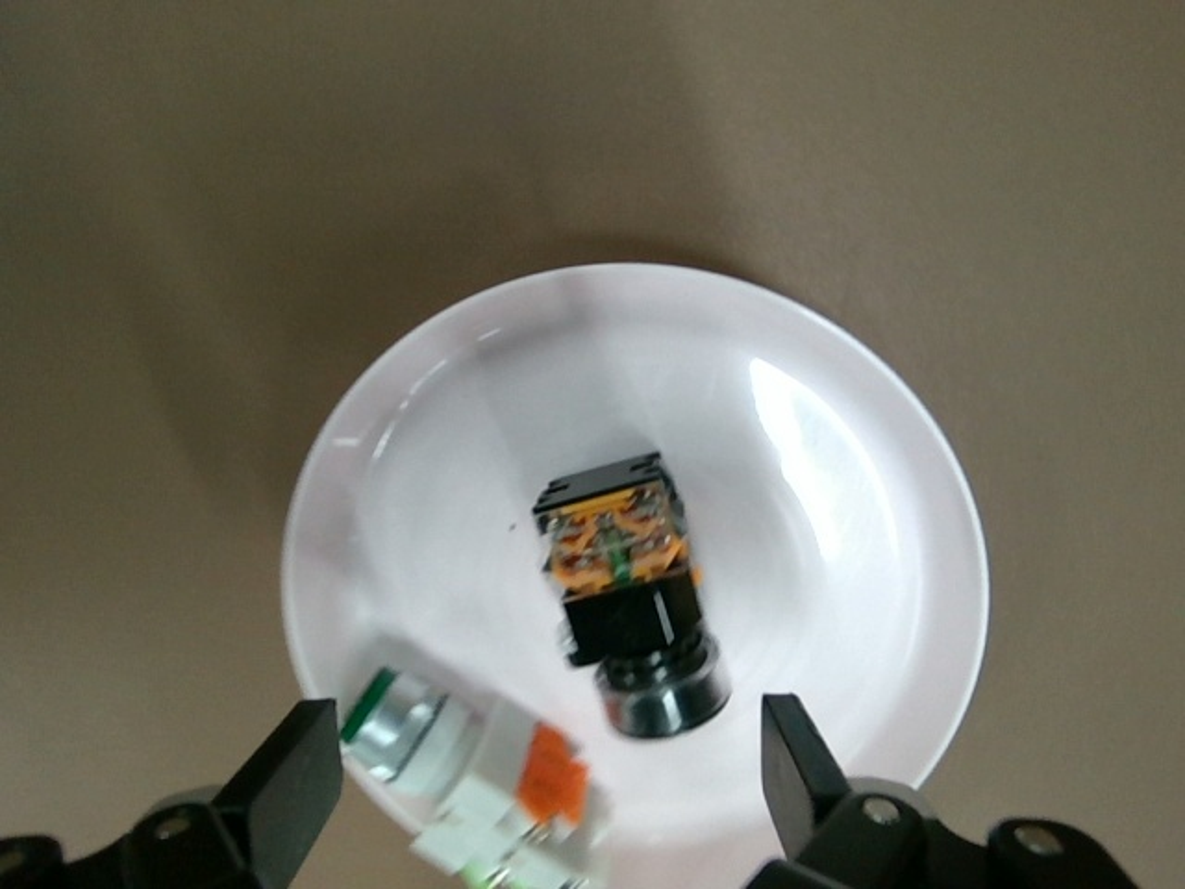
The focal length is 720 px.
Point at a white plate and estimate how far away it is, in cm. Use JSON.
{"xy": [837, 538], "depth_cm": 19.1}
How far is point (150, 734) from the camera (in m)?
0.23
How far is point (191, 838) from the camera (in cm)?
10.0
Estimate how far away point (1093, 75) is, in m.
0.16
